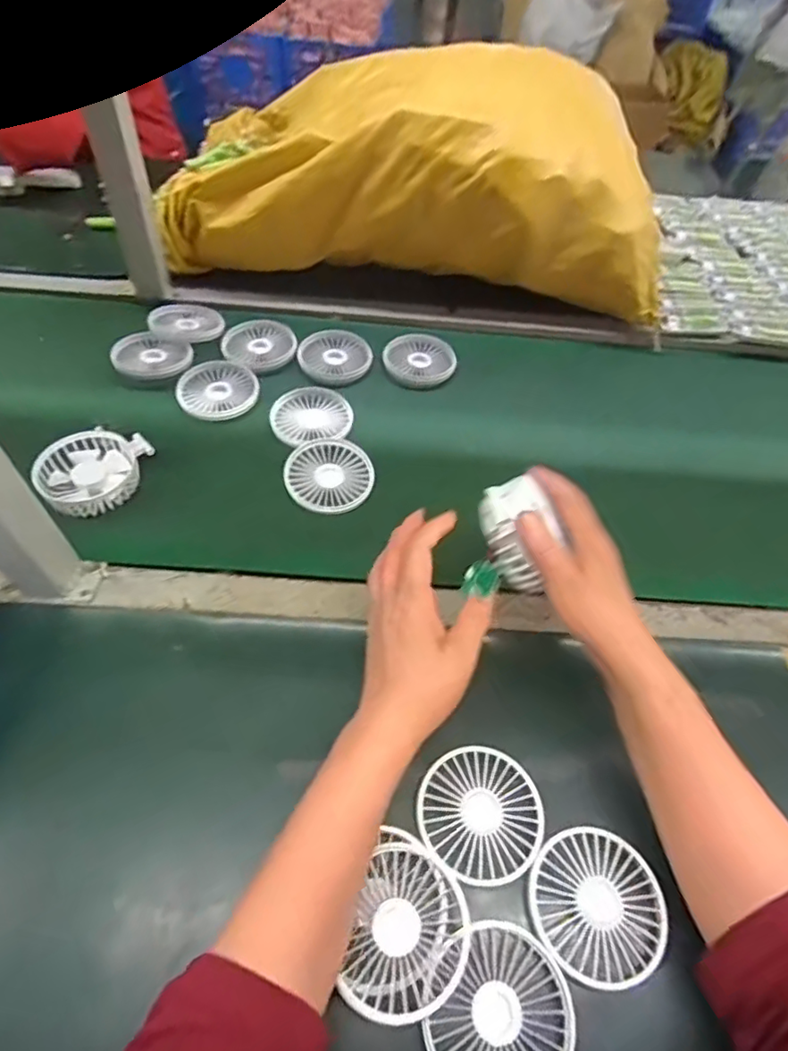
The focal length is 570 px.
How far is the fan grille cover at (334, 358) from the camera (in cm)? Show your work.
Endpoints: (296, 358), (373, 358)
Actual size ≈ 9.5 cm
Size in pixels = 373 - 296 = 77 px
Distance = focal length × actual size / size in pixels = 570 × 9.5 / 77 = 70.3 cm
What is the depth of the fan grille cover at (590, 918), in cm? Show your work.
Endpoints: (596, 827), (596, 990)
Actual size ≈ 10.7 cm
Size in pixels = 990 - 827 = 163 px
Distance = focal length × actual size / size in pixels = 570 × 10.7 / 163 = 37.4 cm
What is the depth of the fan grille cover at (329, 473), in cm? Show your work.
Endpoints: (283, 477), (375, 477)
Actual size ≈ 9.4 cm
Size in pixels = 375 - 283 = 92 px
Distance = focal length × actual size / size in pixels = 570 × 9.4 / 92 = 58.2 cm
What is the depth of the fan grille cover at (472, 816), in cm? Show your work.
Endpoints: (480, 745), (480, 887)
Actual size ≈ 10.0 cm
Size in pixels = 887 - 745 = 142 px
Distance = focal length × actual size / size in pixels = 570 × 10.0 / 142 = 40.1 cm
